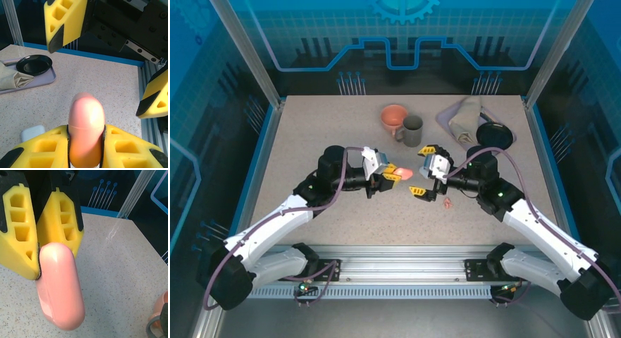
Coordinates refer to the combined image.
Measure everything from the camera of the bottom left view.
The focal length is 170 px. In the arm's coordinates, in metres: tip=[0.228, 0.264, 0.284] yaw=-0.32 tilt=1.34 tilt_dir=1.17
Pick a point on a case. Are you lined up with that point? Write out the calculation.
Case: pixel (61, 291)
Spot straight below the gripper: (68, 326)
Gap right in the picture ≈ -0.009 m
Gap up in the picture ≈ 0.016 m
Picture right, in the arm's axes = (cos(yaw), sin(yaw)) = (cos(-0.32), sin(-0.32)) = (0.949, -0.315)
Picture up, in the arm's axes = (-sin(yaw), cos(yaw)) = (0.315, 0.949)
Move = gap right × picture right + gap up × picture up = -0.009 × (0.949, -0.315) + 0.016 × (0.315, 0.949) = (-0.004, 0.018) m
Target = tip + move = (0.228, 0.264) + (-0.004, 0.018) = (0.224, 0.282) m
Distance to move = √((-0.004)² + 0.018²) = 0.018 m
Lined up (within 0.02 m)? 0.018 < 0.02, so yes
